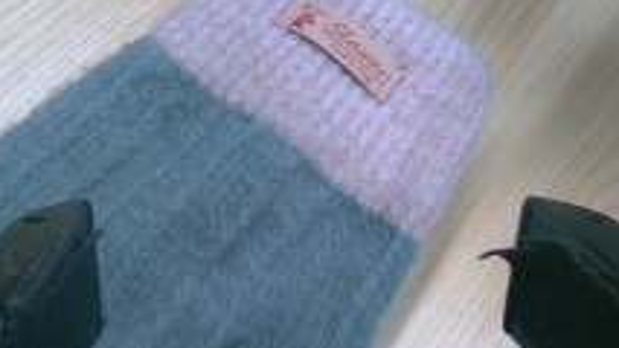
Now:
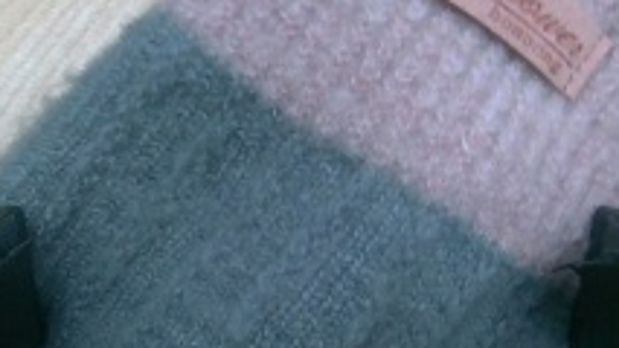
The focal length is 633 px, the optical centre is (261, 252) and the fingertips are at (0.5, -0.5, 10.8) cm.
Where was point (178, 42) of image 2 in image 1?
[154, 50]
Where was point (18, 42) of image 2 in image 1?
[43, 60]
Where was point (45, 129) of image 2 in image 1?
[66, 93]
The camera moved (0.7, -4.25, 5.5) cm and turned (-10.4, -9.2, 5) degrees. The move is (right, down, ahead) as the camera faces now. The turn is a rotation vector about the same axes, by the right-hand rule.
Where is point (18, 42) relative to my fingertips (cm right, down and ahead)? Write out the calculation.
In image 1: (43, 60)
Lens distortion: small
Without the rotation = (43, 60) rotated by (10.4, 9.2, -5) degrees = (119, -46)
Parallax in x = 119 - 18 = 101 px
Pixels from centre = 119 - 261 = -142 px
Depth = (focal length * move right - pixels from centre * move ahead) / parallax = (633 * 0.7 - (-142) * 5.5) / 101 = (443.1 - (-781)) / 101 = 1224.1 / 101 = 12.1 cm
Right of the camera = (x - centre x) * depth / focal length = (18 - 261) * 12.1 / 633 = -4.6 cm
Down from the camera = (y - centre y) * depth / focal length = (42 - 252) * 12.1 / 633 = -4.0 cm
From the fingertips = (right, down, depth) - fingertips = (-4.6, -4.0, 12.1) - (0.5, -0.5, 10.8) = (-5.1, -3.5, 1.3) cm
Would closing now pinch that exact spot? no
